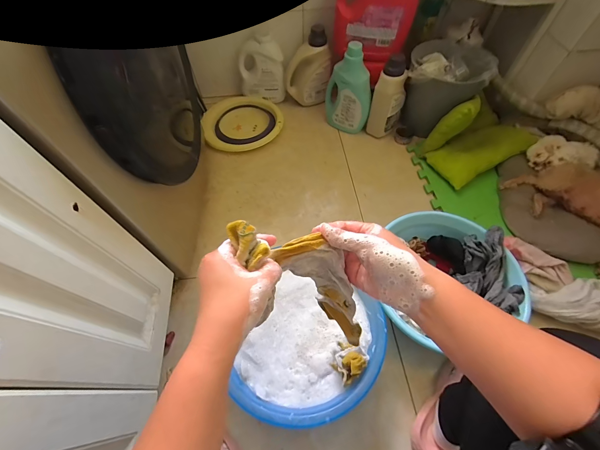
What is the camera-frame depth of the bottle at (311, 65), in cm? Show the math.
Edges: (320, 23), (300, 105)
Actual size across the view ~ 32.6 cm
Size in pixels = sqrt((320 - 300)**2 + (105 - 23)**2) = 84 px
Focal length ~ 280 px
Depth = focal length * actual size / size in pixels = 280 * 32.6 / 84 = 108.7 cm
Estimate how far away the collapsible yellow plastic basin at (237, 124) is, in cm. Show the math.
Edges: (201, 123), (283, 123)
Actual size across the view ~ 32.5 cm
Size in pixels = 283 - 201 = 82 px
Depth = focal length * actual size / size in pixels = 280 * 32.5 / 82 = 111.0 cm
